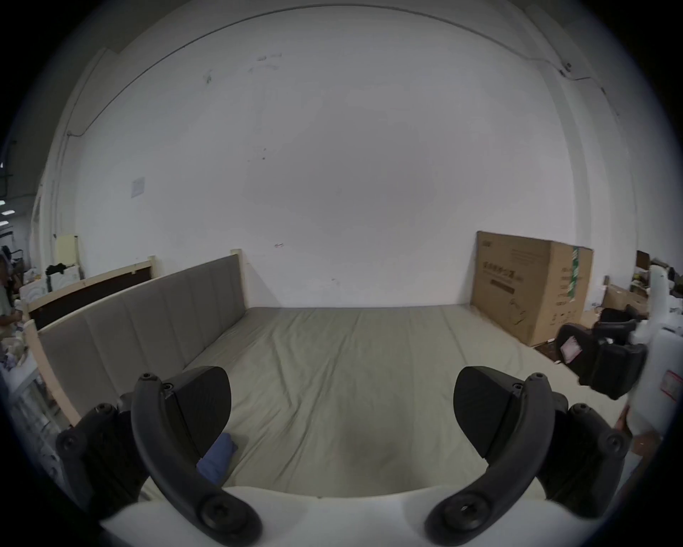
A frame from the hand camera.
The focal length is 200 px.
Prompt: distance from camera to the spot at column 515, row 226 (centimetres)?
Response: Around 109.9 centimetres.

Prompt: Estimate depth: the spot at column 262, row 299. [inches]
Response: The depth is 49.1 inches.

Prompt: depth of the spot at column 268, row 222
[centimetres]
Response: About 113.3 centimetres from the camera.

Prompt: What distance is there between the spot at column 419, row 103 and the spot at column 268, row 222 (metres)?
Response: Somewhere around 1.238 metres.

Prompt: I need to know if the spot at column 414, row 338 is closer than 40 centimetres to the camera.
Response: no

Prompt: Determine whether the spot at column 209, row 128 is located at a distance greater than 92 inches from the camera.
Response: no

